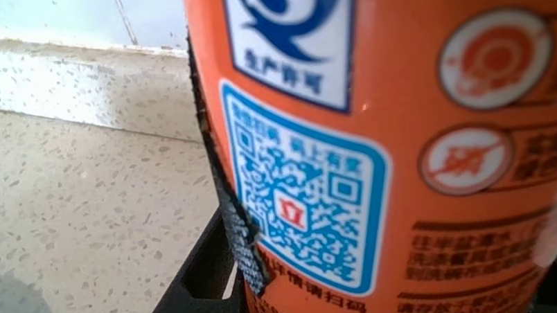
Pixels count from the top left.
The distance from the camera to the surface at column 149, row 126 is 9.7 inches.
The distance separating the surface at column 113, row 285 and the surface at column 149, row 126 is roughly 3.7 inches.
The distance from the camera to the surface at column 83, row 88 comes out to 10.0 inches.
